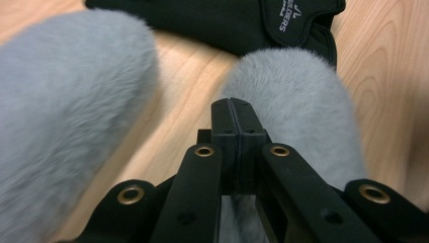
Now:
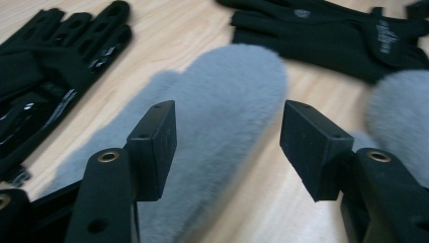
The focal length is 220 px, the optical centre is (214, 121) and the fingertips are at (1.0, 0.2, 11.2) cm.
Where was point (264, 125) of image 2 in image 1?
[114, 127]
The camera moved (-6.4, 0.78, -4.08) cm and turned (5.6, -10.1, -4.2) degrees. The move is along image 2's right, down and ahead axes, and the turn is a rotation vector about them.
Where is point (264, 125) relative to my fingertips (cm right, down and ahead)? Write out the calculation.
In image 1: (114, 127)
Lens distortion: small
Without the rotation = (114, 127) rotated by (-5.6, 10.1, 4.2) degrees = (156, 142)
Shift in x = 156 − 264 = -108 px
Pixels from centre = 156 − 214 = -58 px
Depth = (focal length × move right − pixels from centre × move ahead) / shift = (220 × (-6.4) − (-58) × (-4.08)) / (-108) = (-1408 − 236.64) / (-108) = -1644.64 / (-108) = 15.2 cm
Right of the camera = (x − centre x) × depth / focal length = (264 − 214) × 15.2 / 220 = 3.5 cm
Down from the camera = (y − centre y) × depth / focal length = (125 − 121) × 15.2 / 220 = 0.3 cm
Offset = (right, down, depth) − fingertips = (3.5, 0.3, 15.2) − (1.0, 0.2, 11.2) = (2.5, 0.1, 4.0) cm
Between the fingers? no
